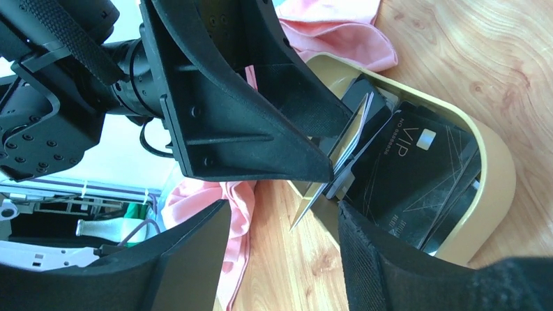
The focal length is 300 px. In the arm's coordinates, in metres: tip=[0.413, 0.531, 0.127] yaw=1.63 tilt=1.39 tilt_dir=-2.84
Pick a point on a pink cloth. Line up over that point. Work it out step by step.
Pink cloth: pixel (327, 26)
Spot straight below the gripper: (395, 228)
Offset right in the picture ≈ -0.009 m
Offset up in the picture ≈ 0.165 m
Picture right, in the arm's axes = (cos(yaw), sin(yaw)) = (cos(1.63), sin(1.63)) = (-0.059, 0.998)
Picture up, in the arm's axes = (-sin(yaw), cos(yaw)) = (-0.998, -0.059)
Move = offset right × picture right + offset up × picture up = -0.009 × (-0.059, 0.998) + 0.165 × (-0.998, -0.059) = (-0.164, -0.019) m
Target = tip + move = (0.413, 0.531) + (-0.164, -0.019) = (0.249, 0.512) m
Length of the move = √((-0.164)² + (-0.019)²) = 0.165 m
Lined up to begin with (within 0.02 m)? 0.165 ≥ 0.02, so no
